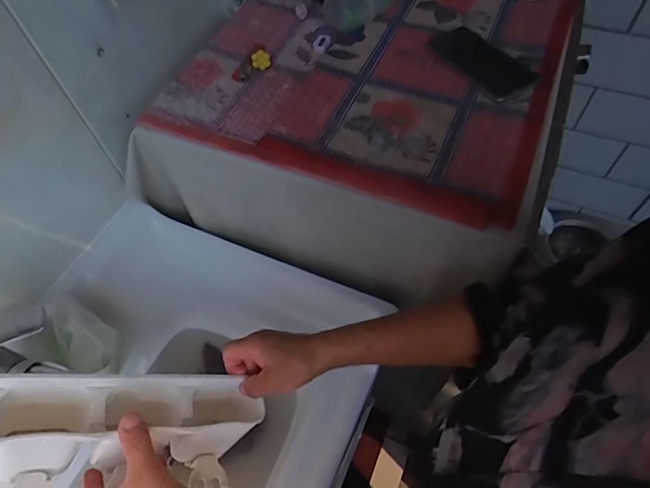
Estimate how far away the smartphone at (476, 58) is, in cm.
58.2
